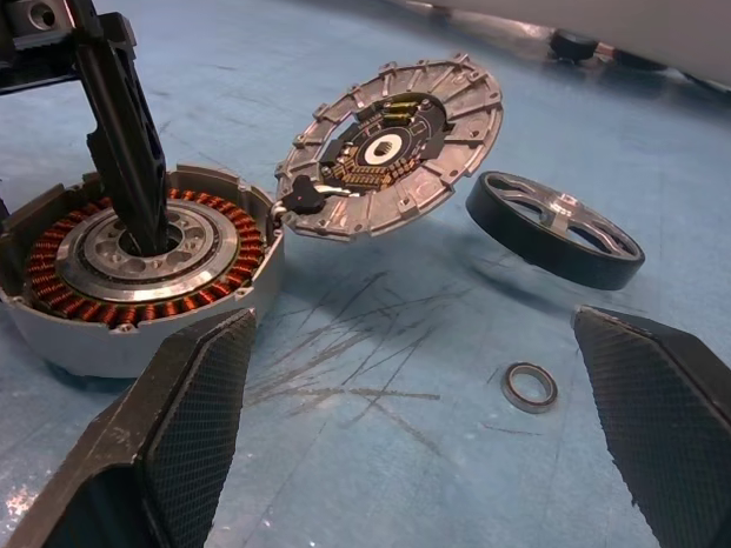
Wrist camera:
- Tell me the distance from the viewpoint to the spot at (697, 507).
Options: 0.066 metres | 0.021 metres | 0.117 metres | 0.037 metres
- 0.066 metres
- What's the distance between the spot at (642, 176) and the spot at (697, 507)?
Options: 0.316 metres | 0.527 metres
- 0.316 metres
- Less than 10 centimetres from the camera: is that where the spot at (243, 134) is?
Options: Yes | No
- No
